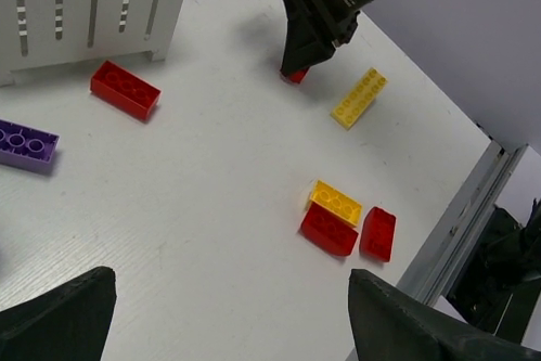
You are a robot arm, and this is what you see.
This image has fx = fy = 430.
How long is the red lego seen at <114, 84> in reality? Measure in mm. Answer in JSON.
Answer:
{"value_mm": 70}
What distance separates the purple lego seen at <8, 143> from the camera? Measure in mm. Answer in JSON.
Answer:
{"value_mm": 372}
